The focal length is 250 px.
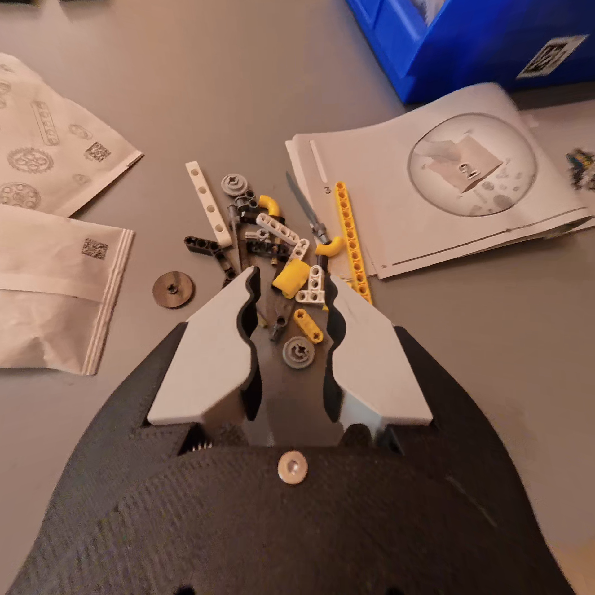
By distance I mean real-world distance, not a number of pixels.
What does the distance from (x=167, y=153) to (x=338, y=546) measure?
23.2cm

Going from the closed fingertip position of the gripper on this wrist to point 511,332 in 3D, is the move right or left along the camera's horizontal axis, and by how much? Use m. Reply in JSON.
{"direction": "right", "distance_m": 0.148}

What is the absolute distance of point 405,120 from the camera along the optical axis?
0.673ft

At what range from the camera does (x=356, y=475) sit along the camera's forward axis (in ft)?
0.16

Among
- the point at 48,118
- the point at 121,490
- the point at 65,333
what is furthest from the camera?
the point at 48,118

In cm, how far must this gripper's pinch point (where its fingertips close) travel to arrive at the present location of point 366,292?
4.6

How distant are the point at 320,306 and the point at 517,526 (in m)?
0.13

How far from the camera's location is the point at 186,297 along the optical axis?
6.06 inches

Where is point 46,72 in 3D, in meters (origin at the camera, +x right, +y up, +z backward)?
(-0.197, 0.176, -0.196)

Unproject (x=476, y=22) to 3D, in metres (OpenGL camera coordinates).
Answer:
(0.124, 0.190, -0.173)

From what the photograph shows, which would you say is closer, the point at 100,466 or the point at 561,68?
the point at 100,466

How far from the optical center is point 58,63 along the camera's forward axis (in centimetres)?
20.0

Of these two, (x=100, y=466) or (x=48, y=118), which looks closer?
(x=100, y=466)

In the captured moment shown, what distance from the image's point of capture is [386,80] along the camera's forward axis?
0.777 ft

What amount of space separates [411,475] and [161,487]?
0.05 m

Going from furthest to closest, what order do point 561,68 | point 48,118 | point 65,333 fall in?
point 561,68 → point 48,118 → point 65,333

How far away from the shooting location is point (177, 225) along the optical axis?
17.0 centimetres

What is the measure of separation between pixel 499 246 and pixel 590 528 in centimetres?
17.1

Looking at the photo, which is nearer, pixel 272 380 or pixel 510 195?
pixel 272 380

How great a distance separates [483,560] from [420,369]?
0.04 metres

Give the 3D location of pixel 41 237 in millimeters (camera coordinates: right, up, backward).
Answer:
(-142, 33, -138)

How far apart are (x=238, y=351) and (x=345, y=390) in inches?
1.41

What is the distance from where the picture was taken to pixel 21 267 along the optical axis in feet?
0.43

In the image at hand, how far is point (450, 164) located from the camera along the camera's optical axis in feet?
0.62

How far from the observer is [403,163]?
0.20 m

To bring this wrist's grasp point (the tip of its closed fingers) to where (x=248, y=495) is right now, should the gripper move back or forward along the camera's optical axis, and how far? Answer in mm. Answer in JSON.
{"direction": "back", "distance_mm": 106}

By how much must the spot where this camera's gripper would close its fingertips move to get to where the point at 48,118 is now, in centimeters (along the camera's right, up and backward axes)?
(-16.4, 10.3, -1.2)
